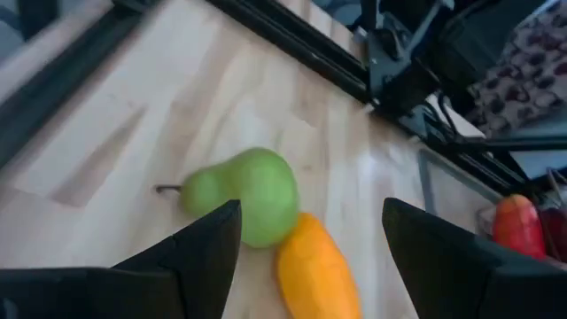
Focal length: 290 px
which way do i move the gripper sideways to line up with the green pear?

left

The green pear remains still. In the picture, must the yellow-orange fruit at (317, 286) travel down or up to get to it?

up

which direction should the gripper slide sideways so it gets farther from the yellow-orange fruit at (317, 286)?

left

